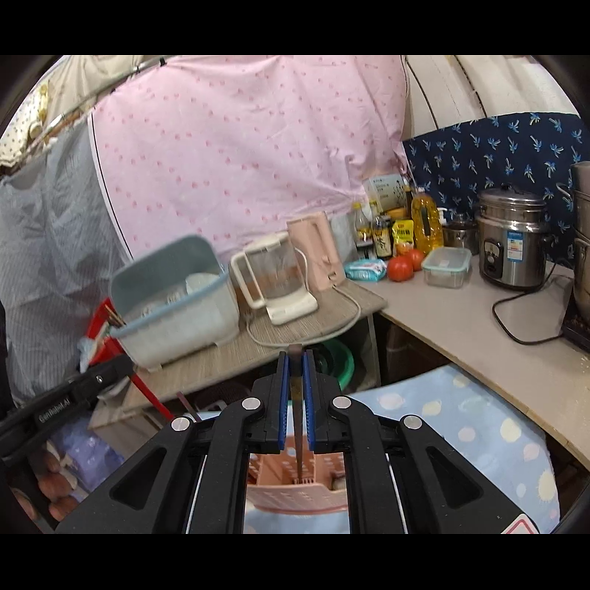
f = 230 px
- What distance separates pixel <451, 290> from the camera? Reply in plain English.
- Looking through the camera, pixel <451, 290> is about 54.1 centimeters away.
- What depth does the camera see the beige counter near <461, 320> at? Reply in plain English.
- The camera's distance to the beige counter near <461, 320> comes out to 42.7 centimeters.
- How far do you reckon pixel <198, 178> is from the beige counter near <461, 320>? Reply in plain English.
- Taking depth into account, pixel <198, 178> and the beige counter near <461, 320> are 88.6 centimeters apart.
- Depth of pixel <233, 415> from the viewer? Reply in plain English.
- Pixel <233, 415> is at a depth of 6.9 centimeters.
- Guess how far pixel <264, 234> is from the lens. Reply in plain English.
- The camera depth at pixel <264, 234> is 80.2 centimeters.
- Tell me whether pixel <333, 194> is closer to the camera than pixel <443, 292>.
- Nope.
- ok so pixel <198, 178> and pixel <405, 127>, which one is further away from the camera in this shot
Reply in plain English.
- For pixel <198, 178> versus pixel <405, 127>, the deeper object is pixel <405, 127>.
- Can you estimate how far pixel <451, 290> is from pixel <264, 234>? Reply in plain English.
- Straight-line distance, pixel <264, 234> to pixel <451, 290>: 64.9 centimeters.
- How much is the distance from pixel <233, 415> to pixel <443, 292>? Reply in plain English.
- The vector from pixel <233, 415> to pixel <443, 292> has a length of 64.7 centimeters.
